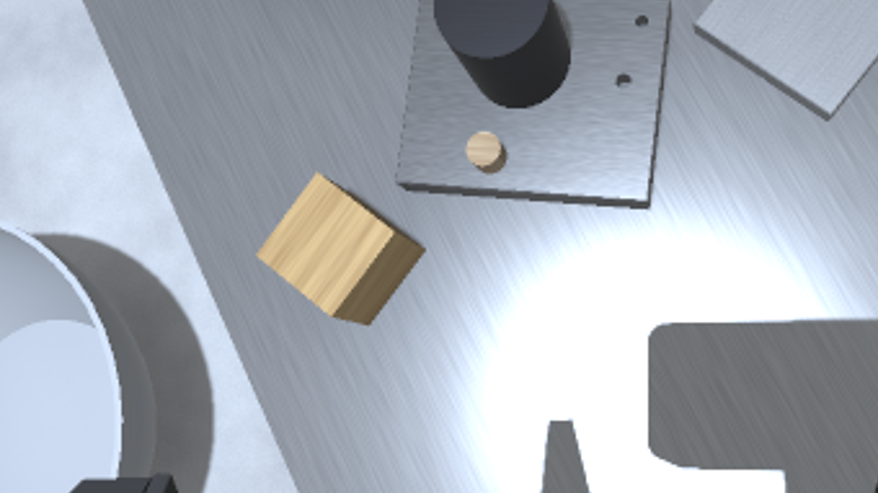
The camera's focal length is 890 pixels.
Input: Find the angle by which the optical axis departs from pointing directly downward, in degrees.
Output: 19
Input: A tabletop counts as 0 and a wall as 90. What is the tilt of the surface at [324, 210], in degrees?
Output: 0
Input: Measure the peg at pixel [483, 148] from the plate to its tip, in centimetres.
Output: 1
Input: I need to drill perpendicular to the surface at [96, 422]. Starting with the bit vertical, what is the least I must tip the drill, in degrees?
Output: 0
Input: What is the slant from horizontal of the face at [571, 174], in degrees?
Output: 0
